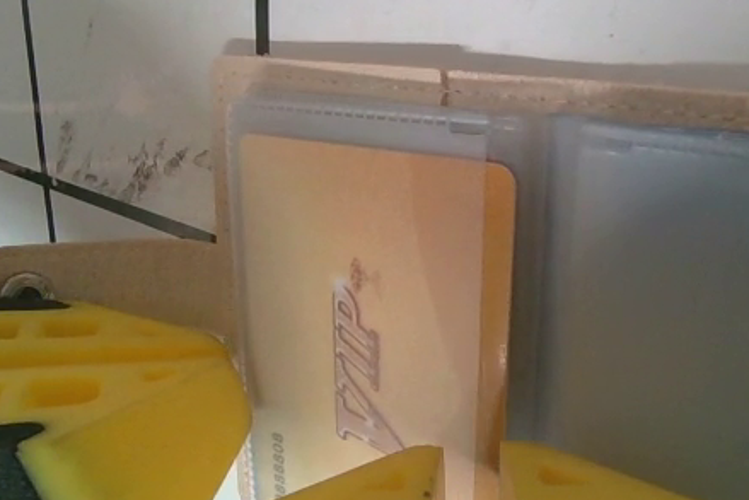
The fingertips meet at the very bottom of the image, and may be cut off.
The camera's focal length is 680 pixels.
Determine the vertical component, in the gripper camera image, of the yellow card at (376, 273)'s offset from the gripper's pointing line. A rough figure will do. Up: 2 centimeters
What distance separates the yellow card at (376, 273) from the camera? A rough figure will do. 11 centimeters
quick check: the yellow card at (376, 273) left or right of the tool tip Left
